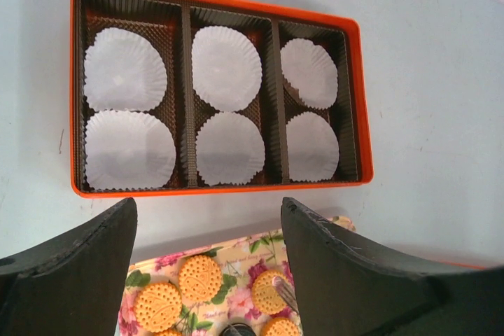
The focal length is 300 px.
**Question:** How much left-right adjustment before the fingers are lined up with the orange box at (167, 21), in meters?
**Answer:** 0.046 m to the left

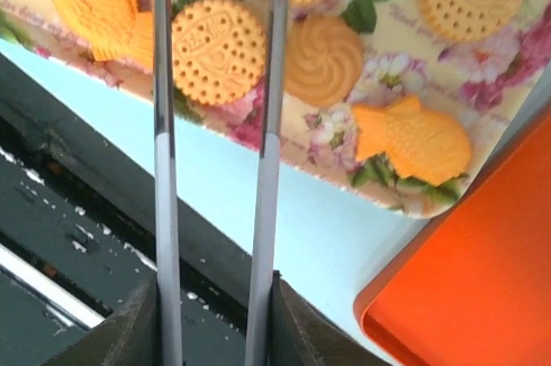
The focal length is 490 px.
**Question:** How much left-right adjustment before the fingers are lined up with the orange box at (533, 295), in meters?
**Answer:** 0.188 m to the right

